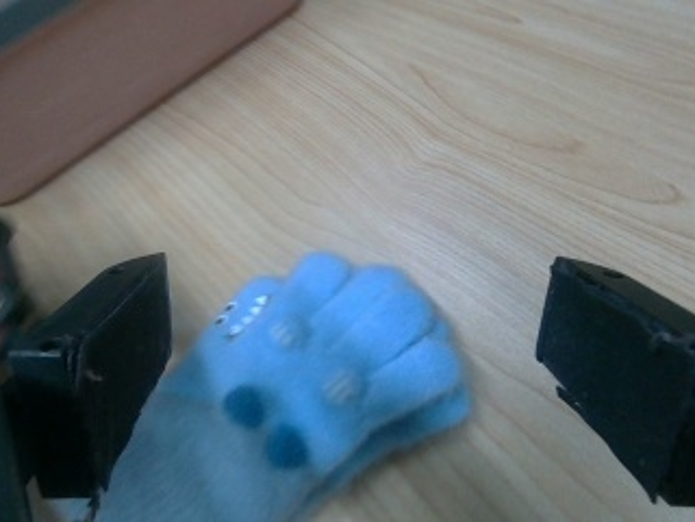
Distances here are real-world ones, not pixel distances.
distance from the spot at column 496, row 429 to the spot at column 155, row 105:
0.26 m.
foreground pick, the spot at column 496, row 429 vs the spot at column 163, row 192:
The spot at column 496, row 429.
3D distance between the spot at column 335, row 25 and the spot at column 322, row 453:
0.25 m.
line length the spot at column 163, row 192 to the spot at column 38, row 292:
0.08 m.
